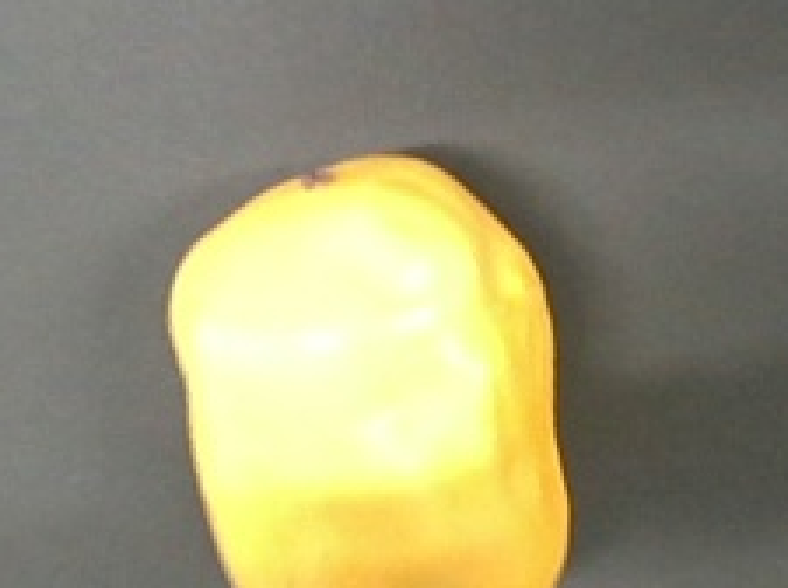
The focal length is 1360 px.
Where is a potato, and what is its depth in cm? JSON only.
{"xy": [372, 414], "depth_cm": 21.3}
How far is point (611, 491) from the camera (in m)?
0.264
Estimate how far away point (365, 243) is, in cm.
21.2
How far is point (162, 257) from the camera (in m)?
0.242
